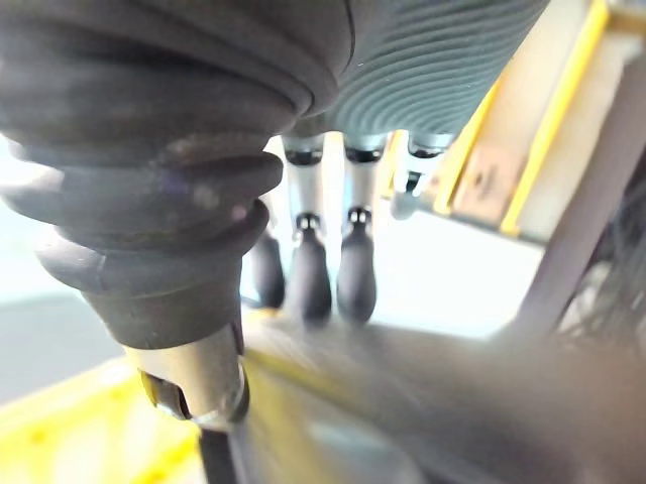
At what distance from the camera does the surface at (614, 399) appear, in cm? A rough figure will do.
9 cm

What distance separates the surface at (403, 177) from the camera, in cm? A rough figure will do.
13 cm

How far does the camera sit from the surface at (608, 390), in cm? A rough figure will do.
9 cm

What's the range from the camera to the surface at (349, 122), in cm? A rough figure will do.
9 cm

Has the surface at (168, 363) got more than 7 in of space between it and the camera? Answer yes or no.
no

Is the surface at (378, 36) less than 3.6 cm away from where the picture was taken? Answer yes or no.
no

